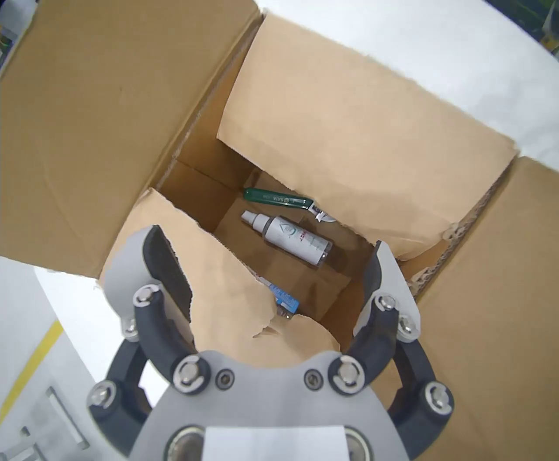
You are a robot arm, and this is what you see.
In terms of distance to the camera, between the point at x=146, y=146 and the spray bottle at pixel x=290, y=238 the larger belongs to the spray bottle at pixel x=290, y=238.
